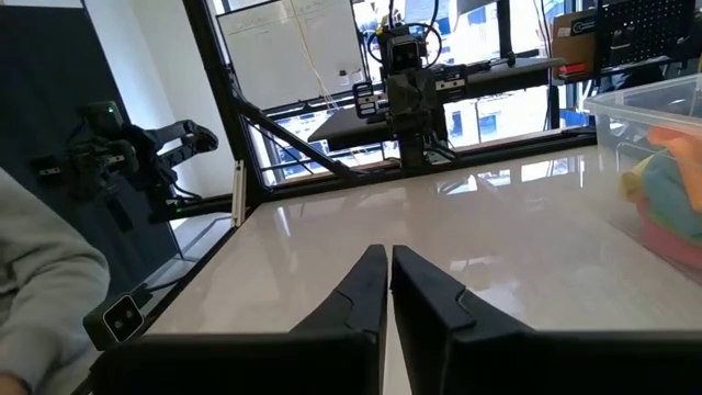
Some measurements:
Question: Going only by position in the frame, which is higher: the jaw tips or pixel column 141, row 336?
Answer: The jaw tips.

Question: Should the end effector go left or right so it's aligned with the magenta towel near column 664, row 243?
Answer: Right.

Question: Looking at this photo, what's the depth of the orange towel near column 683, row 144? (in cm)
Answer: 29.3 centimeters.

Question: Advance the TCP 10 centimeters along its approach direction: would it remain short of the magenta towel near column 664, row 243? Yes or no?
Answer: Yes.

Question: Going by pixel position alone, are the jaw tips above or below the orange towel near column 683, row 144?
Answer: Below.

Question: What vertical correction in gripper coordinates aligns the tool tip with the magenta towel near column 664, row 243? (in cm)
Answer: Down 10.5 centimeters.

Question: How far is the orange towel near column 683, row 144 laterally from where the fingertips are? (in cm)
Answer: Right 26.1 centimeters.

